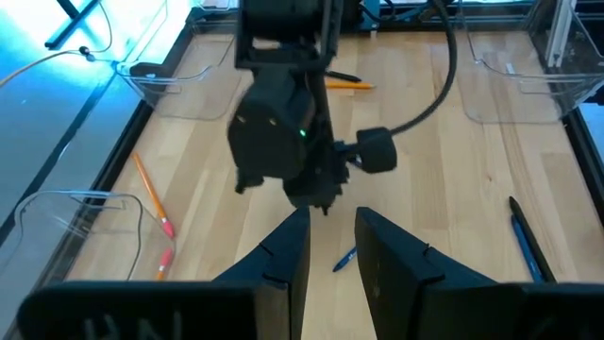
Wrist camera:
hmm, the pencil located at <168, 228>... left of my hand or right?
left

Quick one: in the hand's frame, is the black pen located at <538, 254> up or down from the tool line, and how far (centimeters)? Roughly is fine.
17 cm down

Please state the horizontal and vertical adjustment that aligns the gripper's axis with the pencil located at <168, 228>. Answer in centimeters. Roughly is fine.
21 cm left / 17 cm down

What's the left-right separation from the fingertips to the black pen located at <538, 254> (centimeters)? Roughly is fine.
28 cm right

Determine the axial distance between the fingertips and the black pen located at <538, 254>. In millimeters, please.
221 mm

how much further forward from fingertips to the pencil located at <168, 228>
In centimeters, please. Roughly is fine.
30 cm

